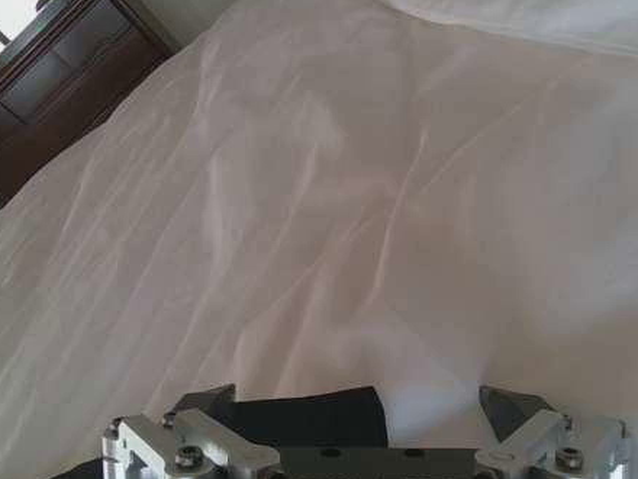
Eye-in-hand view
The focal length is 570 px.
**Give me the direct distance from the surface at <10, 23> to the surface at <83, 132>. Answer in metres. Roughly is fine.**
Estimated: 0.71 m.

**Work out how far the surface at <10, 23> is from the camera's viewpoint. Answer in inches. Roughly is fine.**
About 114 in from the camera.

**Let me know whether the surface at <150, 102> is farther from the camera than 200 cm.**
No

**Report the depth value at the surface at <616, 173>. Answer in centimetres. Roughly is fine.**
The camera is 22 cm from the surface at <616, 173>.

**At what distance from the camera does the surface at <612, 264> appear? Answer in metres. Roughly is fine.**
The depth is 0.20 m.

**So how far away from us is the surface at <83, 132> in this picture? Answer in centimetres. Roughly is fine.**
Maybe 277 cm.

